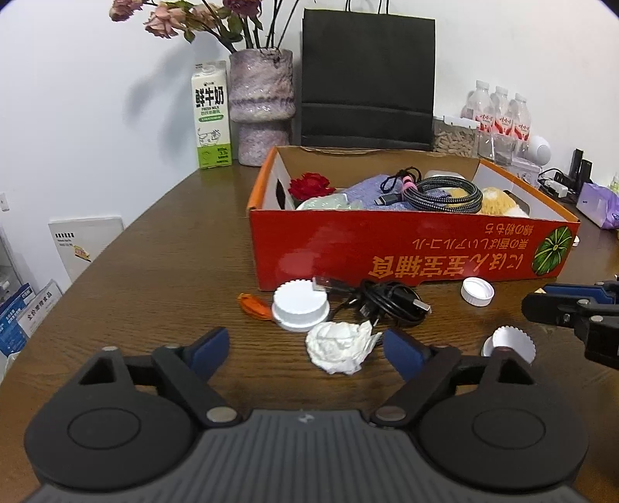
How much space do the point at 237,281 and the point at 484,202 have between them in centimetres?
26.8

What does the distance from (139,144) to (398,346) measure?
31.29 inches

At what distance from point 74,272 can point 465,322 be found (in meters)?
1.278

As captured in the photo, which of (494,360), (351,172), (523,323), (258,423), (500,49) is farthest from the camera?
(500,49)

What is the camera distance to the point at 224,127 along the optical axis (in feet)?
1.743

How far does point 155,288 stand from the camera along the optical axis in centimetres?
23.4

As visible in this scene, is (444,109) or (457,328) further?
(444,109)

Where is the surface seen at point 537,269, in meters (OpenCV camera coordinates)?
(0.233, 0.010, 0.224)

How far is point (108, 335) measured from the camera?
183 millimetres

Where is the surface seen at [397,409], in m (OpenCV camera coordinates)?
(0.022, 0.036, 0.061)

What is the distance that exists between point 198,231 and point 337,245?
0.193 metres

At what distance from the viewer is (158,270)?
0.842 feet

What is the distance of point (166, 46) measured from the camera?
0.499m

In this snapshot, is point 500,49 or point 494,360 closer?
point 494,360

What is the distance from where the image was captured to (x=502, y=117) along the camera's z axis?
499 millimetres

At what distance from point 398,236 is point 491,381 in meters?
0.143

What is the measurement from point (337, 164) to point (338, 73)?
8.47 inches

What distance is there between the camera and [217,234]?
1.036 ft

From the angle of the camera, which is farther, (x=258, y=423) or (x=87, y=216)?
(x=87, y=216)

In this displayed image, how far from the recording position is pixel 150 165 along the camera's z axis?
671 millimetres

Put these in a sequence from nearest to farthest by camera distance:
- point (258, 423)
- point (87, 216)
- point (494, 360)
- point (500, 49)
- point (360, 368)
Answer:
point (258, 423) → point (494, 360) → point (360, 368) → point (500, 49) → point (87, 216)

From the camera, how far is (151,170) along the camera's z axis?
67.8 centimetres

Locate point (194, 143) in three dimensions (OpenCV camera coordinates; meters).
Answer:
(-0.280, -0.286, 0.638)
